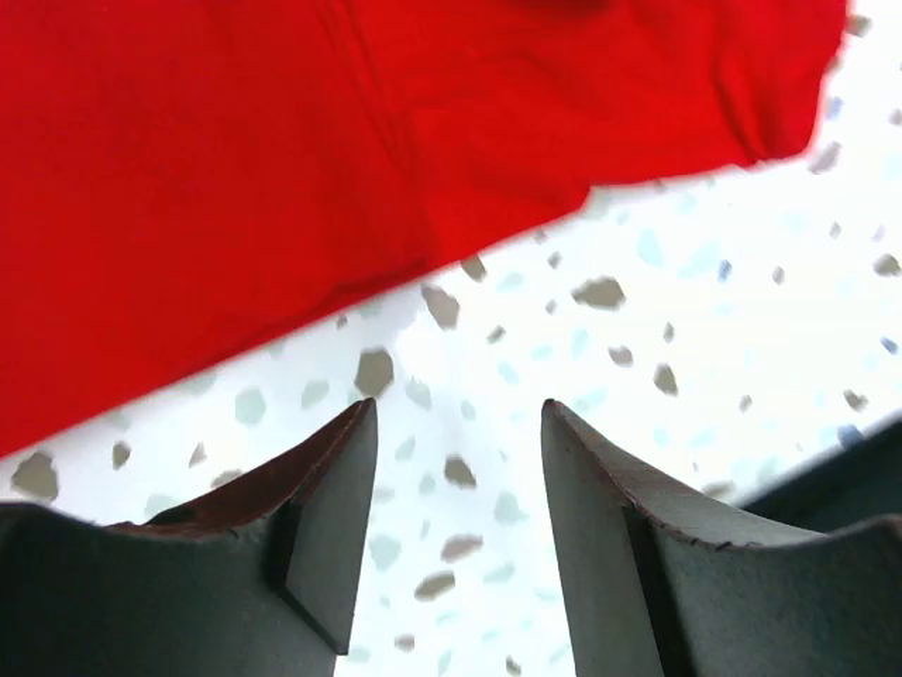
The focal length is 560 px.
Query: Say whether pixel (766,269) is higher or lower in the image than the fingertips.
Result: Higher
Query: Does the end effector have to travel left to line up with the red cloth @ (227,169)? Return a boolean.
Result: True
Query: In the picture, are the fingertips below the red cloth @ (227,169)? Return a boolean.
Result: True
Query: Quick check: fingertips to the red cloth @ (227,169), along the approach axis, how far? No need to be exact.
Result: Around 0.08 m
